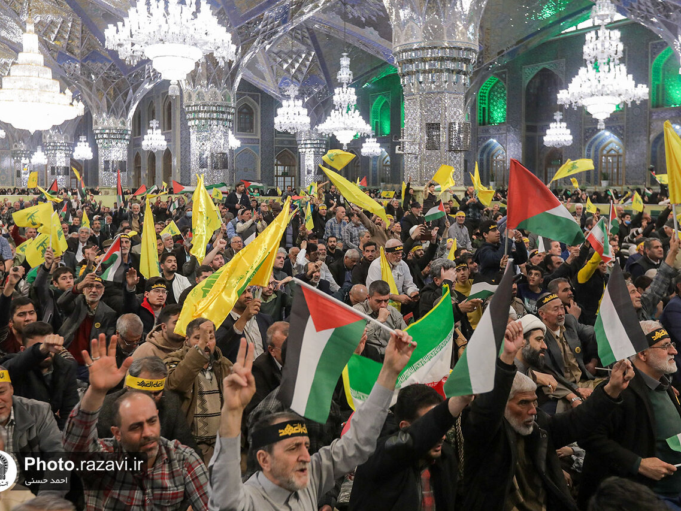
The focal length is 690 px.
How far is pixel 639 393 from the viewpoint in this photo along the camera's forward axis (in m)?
3.29

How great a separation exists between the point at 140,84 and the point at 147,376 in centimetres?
2592

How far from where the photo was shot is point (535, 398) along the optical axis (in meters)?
2.97

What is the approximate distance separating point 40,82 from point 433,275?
431 inches

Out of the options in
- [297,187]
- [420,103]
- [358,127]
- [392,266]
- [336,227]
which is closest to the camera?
[392,266]

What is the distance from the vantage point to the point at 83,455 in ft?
8.65

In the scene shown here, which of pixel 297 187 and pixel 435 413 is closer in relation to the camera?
pixel 435 413

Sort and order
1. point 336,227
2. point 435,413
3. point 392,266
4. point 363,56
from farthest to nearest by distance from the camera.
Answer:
point 363,56 → point 336,227 → point 392,266 → point 435,413

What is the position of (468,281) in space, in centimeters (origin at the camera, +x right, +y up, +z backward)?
(120, -25, -642)

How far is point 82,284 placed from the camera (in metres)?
5.21

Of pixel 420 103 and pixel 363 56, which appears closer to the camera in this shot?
pixel 420 103

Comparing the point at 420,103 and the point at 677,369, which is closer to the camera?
the point at 677,369

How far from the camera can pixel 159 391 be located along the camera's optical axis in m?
3.13

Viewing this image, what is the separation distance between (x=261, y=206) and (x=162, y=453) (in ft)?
37.2

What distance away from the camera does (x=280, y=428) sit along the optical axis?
7.89 feet

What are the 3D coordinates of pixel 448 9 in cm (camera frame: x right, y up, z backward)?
(211, 477, -1338)

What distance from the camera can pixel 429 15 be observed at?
13.5 metres

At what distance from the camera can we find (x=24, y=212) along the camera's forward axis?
9485mm

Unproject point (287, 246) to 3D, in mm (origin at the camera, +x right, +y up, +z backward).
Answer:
(-804, 137, -10542)

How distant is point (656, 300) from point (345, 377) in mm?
3394

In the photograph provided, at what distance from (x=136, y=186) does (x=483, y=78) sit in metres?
18.9

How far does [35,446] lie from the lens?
3.08 meters

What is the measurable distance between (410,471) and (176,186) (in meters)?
13.5
